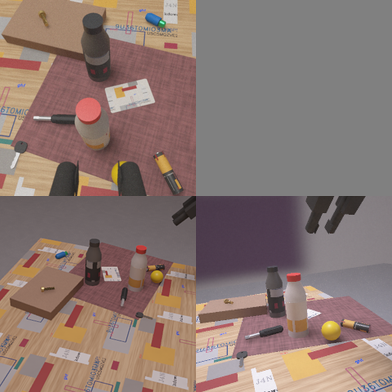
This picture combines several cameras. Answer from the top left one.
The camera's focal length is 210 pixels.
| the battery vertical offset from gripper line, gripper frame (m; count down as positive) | 0.12 |
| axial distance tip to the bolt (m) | 0.36 |
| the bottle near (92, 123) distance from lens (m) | 0.26 |
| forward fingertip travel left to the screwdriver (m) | 0.23 |
